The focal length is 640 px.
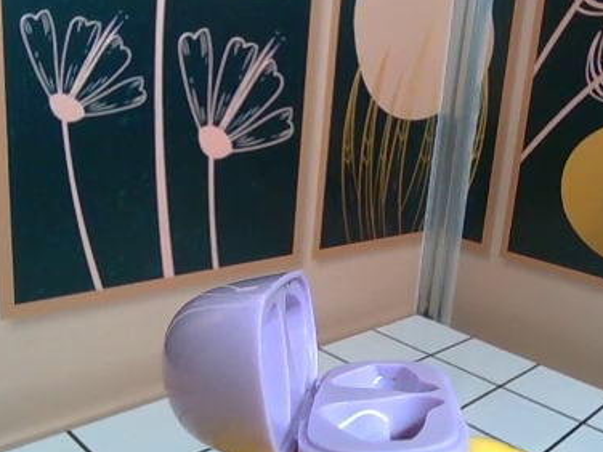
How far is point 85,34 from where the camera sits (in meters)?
0.550

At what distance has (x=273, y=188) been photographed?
0.719 metres

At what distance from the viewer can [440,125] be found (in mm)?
893

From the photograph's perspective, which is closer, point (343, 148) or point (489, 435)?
point (489, 435)

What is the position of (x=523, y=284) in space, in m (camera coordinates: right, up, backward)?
(0.309, -0.081, -0.850)

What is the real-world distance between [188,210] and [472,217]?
0.439 m

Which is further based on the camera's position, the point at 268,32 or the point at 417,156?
the point at 417,156

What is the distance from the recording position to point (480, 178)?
2.915 feet

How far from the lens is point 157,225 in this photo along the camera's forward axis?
0.634m

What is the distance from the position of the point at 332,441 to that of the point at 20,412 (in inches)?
23.09

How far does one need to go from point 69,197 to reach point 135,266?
9.3 cm

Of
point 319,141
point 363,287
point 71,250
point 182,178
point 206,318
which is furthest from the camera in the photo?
point 363,287

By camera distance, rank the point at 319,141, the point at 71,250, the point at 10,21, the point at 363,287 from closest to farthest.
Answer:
the point at 10,21 < the point at 71,250 < the point at 319,141 < the point at 363,287

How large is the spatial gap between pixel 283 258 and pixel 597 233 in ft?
1.299

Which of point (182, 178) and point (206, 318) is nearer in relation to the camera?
point (206, 318)

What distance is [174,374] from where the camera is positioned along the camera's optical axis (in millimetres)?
76

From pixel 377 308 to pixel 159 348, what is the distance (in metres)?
0.336

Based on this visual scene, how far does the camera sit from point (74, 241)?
58.3 centimetres

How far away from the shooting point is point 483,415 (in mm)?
632

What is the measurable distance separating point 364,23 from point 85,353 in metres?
0.474

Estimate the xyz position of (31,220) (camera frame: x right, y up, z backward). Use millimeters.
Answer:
(-222, 4, -554)

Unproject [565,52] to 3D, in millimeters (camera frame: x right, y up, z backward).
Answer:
(335, 222, -775)

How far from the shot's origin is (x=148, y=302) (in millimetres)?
645
